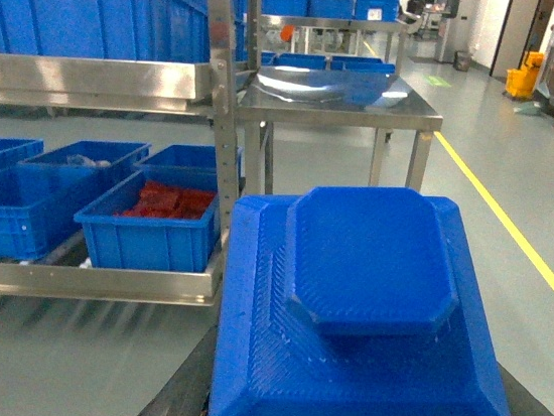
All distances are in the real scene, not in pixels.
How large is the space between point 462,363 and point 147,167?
158.0 cm

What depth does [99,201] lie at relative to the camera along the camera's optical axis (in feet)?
4.024

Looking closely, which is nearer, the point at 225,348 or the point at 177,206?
the point at 225,348

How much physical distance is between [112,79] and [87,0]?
14.7 cm

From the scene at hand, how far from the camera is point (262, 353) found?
62mm

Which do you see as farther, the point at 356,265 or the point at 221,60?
the point at 221,60

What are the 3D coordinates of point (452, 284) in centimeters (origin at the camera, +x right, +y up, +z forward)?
(2.6, -1.1, 5.8)

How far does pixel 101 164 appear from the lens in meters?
1.827

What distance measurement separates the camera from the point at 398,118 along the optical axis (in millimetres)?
1077

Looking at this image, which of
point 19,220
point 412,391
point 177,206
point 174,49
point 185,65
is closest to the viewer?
point 412,391

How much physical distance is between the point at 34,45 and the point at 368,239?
1.009m

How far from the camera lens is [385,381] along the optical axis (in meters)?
0.060

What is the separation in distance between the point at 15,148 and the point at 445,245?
212.2cm

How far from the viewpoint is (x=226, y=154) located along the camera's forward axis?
109.1 centimetres

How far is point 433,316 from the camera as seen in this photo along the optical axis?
0.181 feet

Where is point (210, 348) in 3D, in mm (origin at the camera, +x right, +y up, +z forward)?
(-12, -25, 72)

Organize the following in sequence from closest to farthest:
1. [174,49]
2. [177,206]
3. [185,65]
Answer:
[185,65], [174,49], [177,206]

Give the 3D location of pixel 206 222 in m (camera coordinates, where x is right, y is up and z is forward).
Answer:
(-0.188, -0.039, 1.115)

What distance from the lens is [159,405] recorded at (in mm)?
66

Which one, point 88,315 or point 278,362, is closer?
point 278,362

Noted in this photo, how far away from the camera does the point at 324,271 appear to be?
6.1 centimetres
